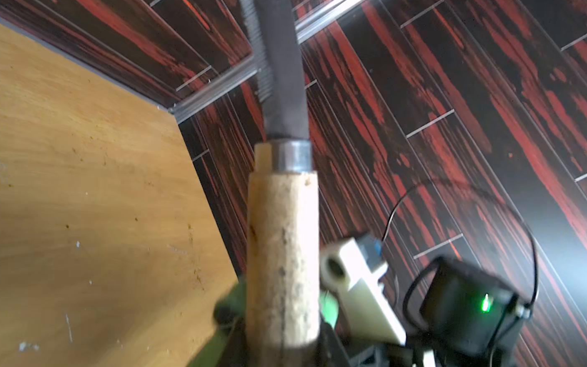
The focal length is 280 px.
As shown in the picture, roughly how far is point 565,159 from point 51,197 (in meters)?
0.872

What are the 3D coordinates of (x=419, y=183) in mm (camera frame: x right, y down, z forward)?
(277, -1, 637)

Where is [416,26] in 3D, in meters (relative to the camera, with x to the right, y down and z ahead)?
(0.286, -0.344, 0.667)

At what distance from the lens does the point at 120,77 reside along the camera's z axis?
57.0 centimetres

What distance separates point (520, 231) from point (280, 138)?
27.47 inches

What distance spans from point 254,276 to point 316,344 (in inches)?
1.04

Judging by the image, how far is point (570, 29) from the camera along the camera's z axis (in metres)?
0.603

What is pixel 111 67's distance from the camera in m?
0.538

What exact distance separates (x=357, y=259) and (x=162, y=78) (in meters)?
0.609

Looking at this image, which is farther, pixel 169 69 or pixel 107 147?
pixel 169 69

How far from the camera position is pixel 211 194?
2.389 feet

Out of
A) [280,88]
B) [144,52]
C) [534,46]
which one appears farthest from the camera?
[534,46]

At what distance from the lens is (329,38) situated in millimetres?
706

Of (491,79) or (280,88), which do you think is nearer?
(280,88)

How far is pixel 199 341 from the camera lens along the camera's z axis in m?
0.443

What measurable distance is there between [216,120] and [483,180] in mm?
636

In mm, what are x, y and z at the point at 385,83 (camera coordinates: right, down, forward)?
(214, -221, 670)

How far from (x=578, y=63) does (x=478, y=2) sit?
0.227 m

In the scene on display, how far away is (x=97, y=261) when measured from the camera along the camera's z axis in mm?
338

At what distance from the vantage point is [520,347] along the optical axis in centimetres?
57.6

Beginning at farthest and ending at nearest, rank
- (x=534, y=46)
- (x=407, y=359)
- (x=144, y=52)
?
(x=534, y=46), (x=144, y=52), (x=407, y=359)

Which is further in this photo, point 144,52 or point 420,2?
point 420,2

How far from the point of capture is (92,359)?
0.285m
